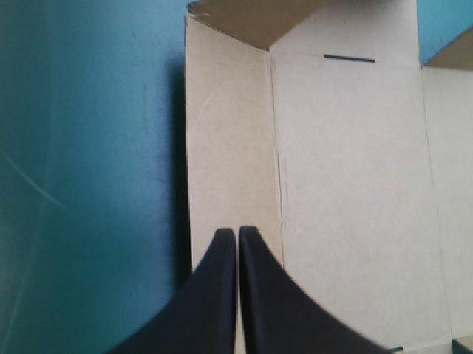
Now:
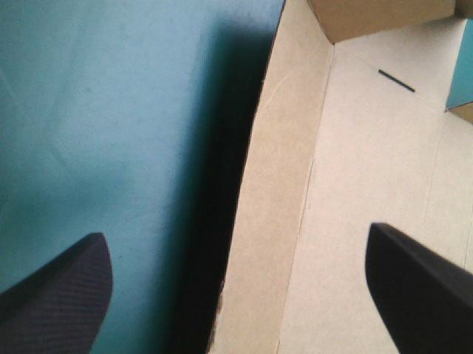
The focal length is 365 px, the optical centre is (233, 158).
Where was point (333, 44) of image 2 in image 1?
[267, 50]
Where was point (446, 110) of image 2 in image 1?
[422, 67]
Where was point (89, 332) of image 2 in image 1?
on the gripper
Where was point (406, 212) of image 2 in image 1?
[403, 175]
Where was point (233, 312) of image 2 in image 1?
hidden
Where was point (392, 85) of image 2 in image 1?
[346, 64]
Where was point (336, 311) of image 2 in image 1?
[348, 285]
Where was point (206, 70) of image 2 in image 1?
[153, 110]
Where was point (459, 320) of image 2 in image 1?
on the gripper
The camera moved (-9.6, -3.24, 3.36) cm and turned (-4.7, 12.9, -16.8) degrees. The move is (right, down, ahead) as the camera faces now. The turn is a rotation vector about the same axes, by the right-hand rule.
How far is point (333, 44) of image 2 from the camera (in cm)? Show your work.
Same point in image 1: (267, 50)
Lens distortion: small
With the camera's turn undone = (267, 50) rotated by (4.7, -12.9, 16.8) degrees = (220, 20)
Parallax in x = 220 - 333 = -113 px
Pixels from centre = 220 - 233 = -13 px
Depth = (focal length · move right - pixels from centre · move ahead) / parallax = (365 · (-9.6) - (-13) · 3.36) / (-113) = (-3504 - (-43.68)) / (-113) = -3460.32 / (-113) = 30.6 cm
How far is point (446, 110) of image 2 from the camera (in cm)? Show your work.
Same point in image 1: (422, 67)
Lens distortion: small
With the camera's turn undone = (422, 67) rotated by (4.7, -12.9, 16.8) degrees = (351, 88)
Parallax in x = 351 - 446 = -95 px
Pixels from centre = 351 - 233 = 118 px
Depth = (focal length · move right - pixels from centre · move ahead) / parallax = (365 · (-9.6) - 118 · 3.36) / (-95) = (-3504 - 396.48) / (-95) = -3900.48 / (-95) = 41.1 cm
